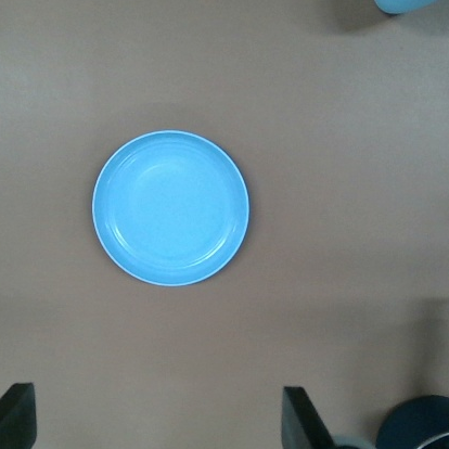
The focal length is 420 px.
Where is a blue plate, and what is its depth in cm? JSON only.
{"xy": [169, 192], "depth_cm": 54.6}
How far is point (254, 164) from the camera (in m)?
0.539
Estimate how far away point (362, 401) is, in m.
0.609
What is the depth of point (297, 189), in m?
0.544
